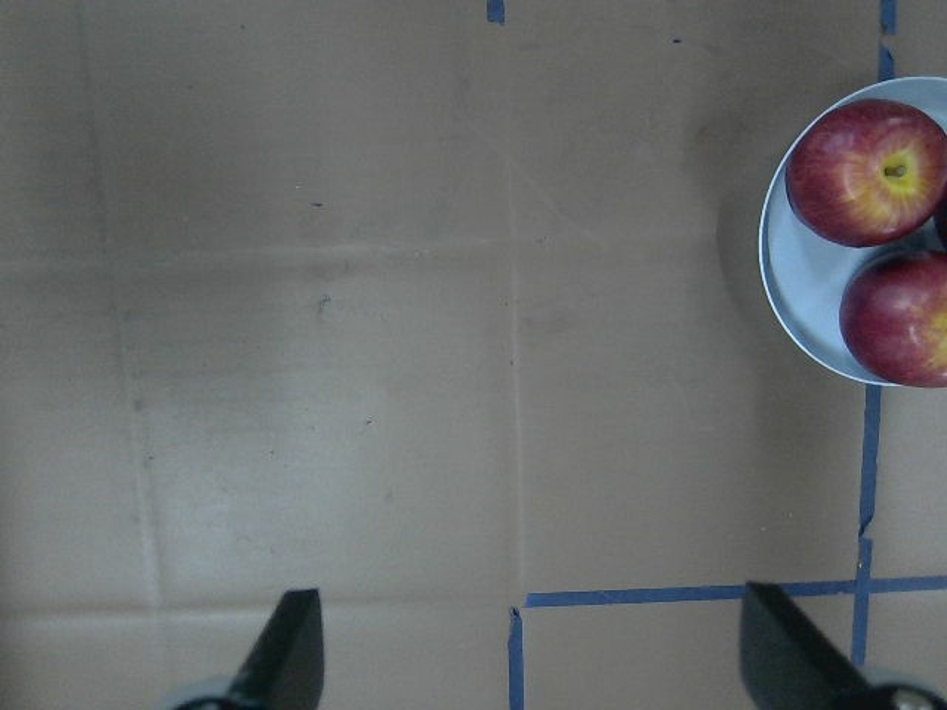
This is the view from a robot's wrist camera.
- Lateral offset direction of the plate at pixel column 807, row 269 relative to the TCP: left or right?
- Right!
- The apple at pixel column 866, row 170 is the target. How far do I shift sideways and vertically to align?
- Needs 18.8 cm right and 13.0 cm up to point at the apple at pixel column 866, row 170.
- What's the distance to the apple at pixel column 866, row 170 from the camera position?
- It's roughly 35.4 cm from the lens.
- How far in the gripper's pointing direction does the plate at pixel column 807, row 269 lie beyond the fingertips?
- Approximately 27.7 cm.
- Find how much the plate at pixel column 807, row 269 is above or below the end effector axis, per the wrist camera.
- Shift 8.0 cm up to line up.
